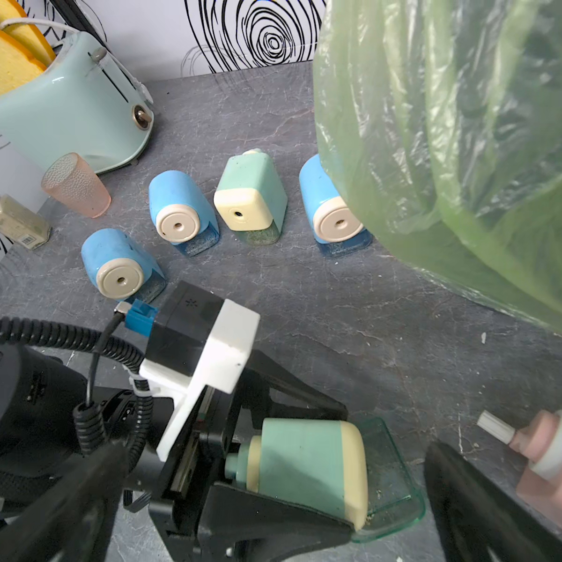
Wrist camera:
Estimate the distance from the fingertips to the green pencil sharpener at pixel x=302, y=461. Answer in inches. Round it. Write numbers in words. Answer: Four inches
